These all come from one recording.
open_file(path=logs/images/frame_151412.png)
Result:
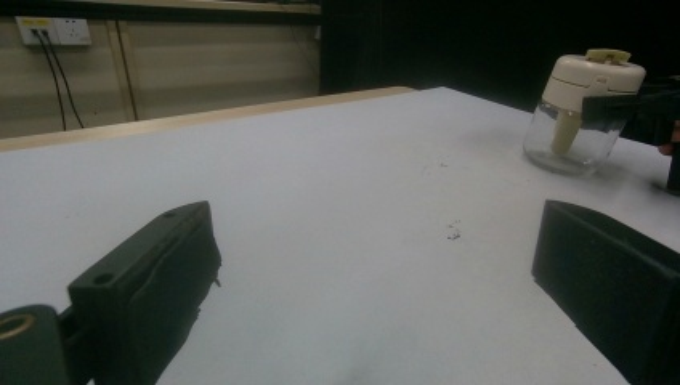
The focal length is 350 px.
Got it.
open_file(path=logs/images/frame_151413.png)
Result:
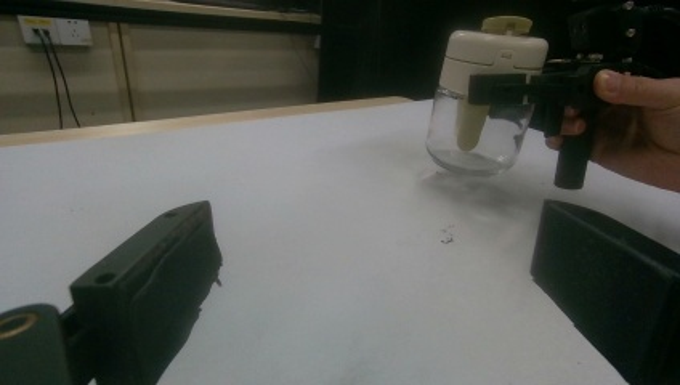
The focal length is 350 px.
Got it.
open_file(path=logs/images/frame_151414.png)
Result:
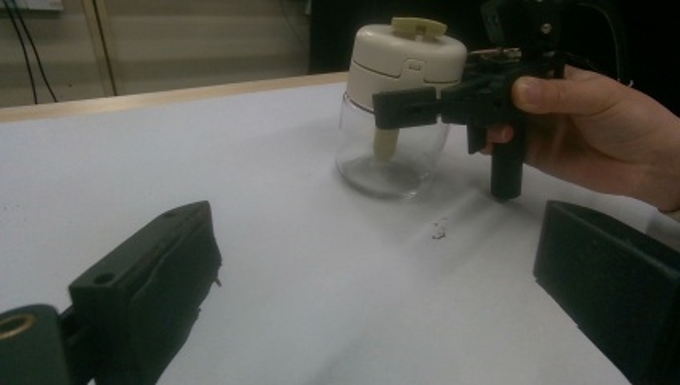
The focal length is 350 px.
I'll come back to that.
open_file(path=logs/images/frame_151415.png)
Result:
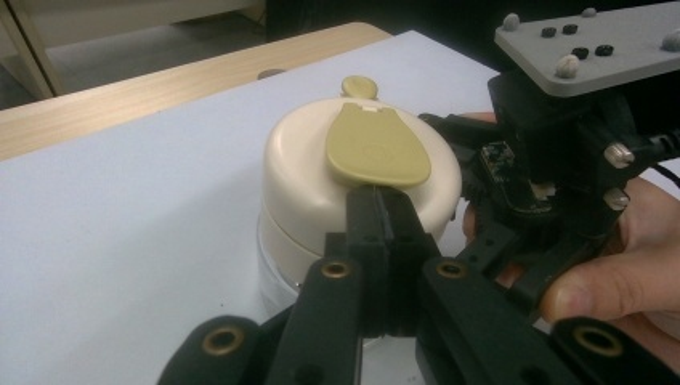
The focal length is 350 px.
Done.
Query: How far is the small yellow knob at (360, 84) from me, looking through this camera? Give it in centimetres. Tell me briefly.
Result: Depth: 17.0 cm.
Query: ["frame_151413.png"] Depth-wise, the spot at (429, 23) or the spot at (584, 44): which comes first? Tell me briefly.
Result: The spot at (584, 44) is closer.
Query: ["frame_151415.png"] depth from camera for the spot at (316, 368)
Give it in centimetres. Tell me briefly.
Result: Roughly 4.9 cm.
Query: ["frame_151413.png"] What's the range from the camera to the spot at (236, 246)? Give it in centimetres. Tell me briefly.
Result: Around 23.8 cm.
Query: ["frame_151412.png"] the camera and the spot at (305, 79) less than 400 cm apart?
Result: Yes
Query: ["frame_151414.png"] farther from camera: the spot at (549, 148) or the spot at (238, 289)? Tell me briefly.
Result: That's the spot at (549, 148).
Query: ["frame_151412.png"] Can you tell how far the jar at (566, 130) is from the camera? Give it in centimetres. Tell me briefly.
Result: It's 36.1 cm away.
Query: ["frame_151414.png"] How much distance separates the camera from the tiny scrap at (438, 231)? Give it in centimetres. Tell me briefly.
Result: I'd say 25.3 cm.
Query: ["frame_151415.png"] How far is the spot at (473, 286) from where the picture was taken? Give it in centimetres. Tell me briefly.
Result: Roughly 6.6 cm.
